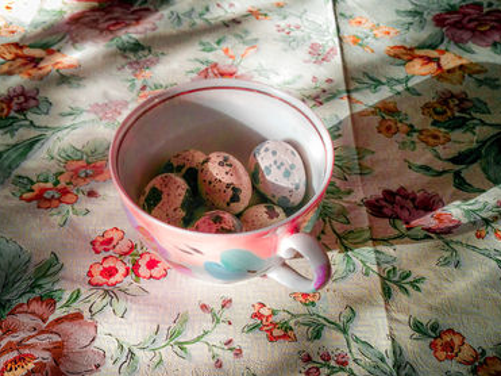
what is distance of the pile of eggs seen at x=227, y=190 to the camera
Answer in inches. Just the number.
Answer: 12.6
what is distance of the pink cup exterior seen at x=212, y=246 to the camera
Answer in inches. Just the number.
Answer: 10.9
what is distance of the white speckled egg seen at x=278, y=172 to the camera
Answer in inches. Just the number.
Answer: 12.7
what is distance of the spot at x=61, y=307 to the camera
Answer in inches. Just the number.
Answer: 12.3
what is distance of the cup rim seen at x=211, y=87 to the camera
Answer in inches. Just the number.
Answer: 12.9
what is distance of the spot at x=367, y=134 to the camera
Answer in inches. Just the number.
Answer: 15.2
